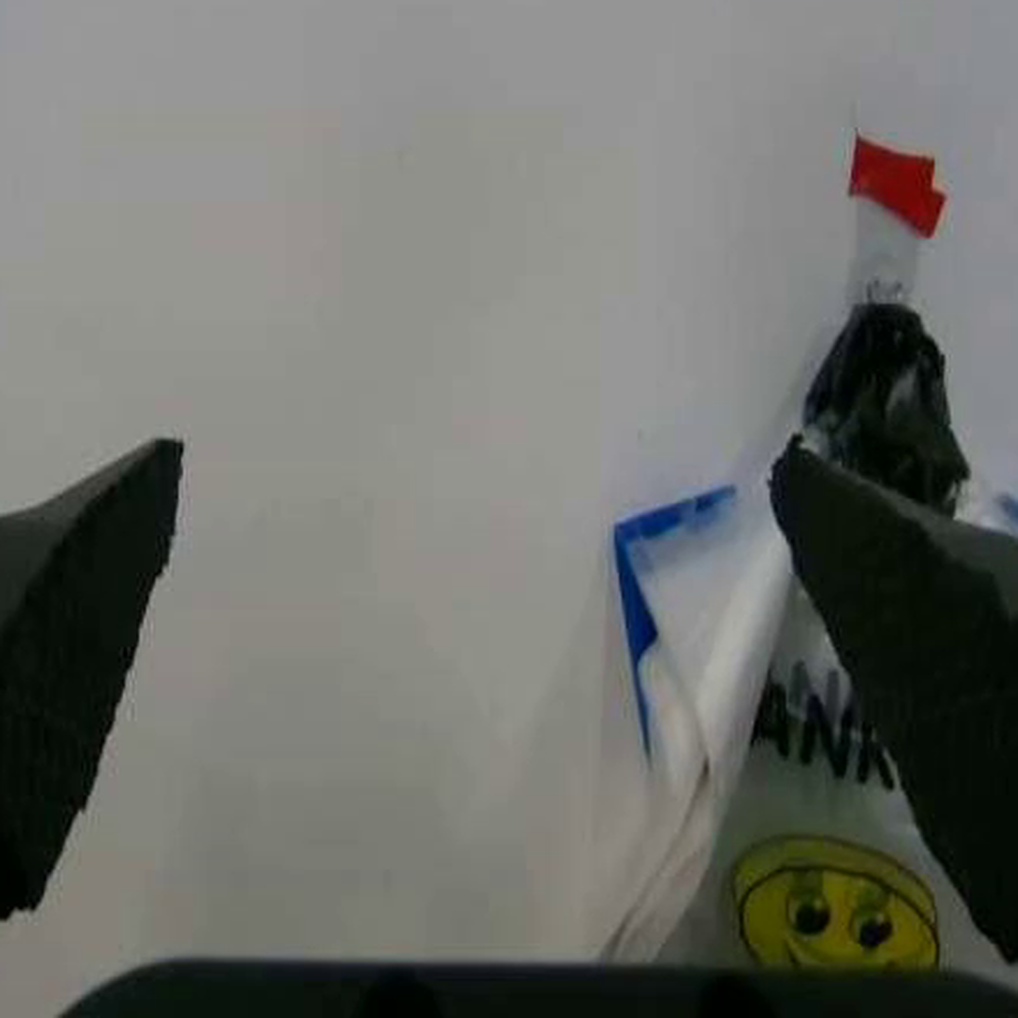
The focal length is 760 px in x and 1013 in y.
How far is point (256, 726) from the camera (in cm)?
41.7
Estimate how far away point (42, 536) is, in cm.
9.1
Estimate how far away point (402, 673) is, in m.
0.422
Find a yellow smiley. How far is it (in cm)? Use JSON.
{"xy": [819, 903], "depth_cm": 41.0}
